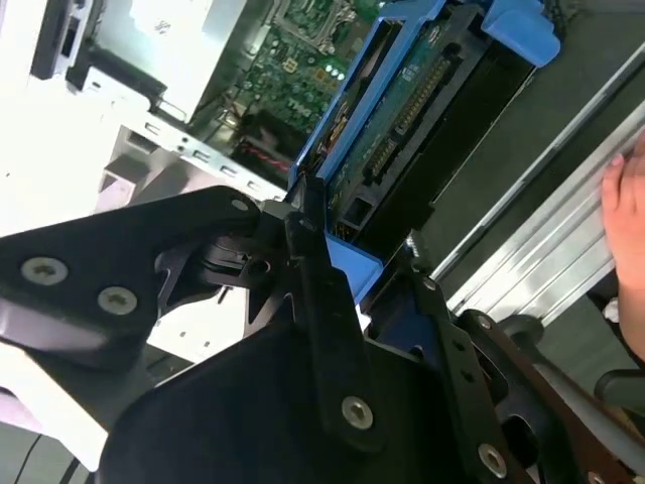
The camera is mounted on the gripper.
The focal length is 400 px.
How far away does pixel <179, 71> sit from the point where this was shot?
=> 10.9 inches
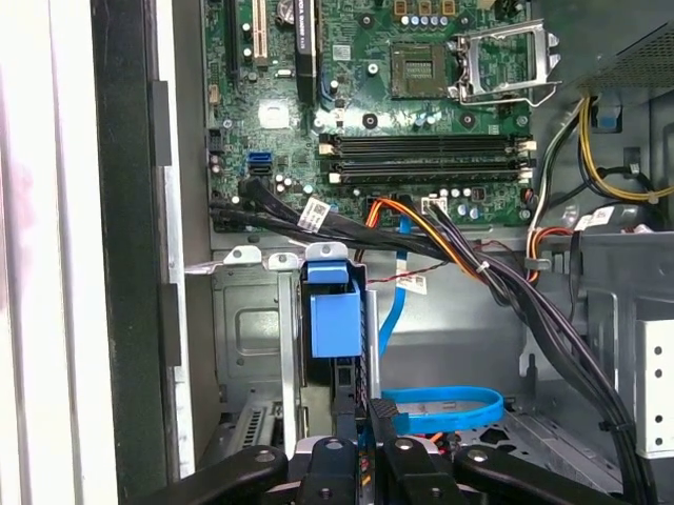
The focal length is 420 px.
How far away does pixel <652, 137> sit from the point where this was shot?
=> 13.4 inches
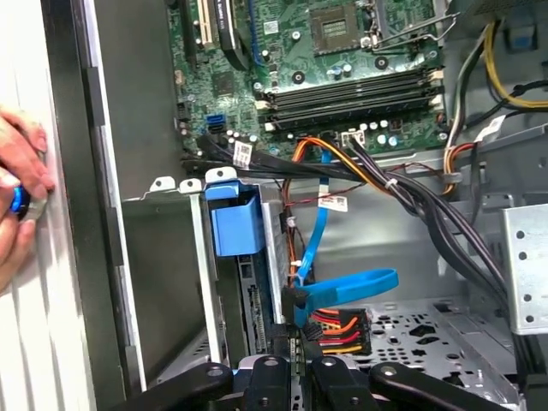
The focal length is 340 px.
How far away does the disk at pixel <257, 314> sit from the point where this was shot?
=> 7.5 inches
